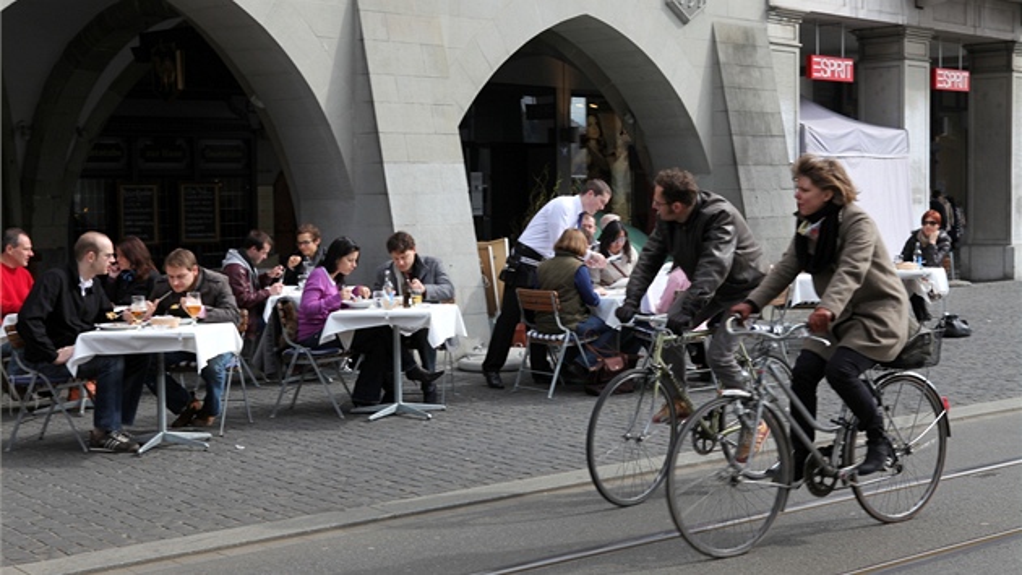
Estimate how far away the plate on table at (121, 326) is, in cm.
978.1
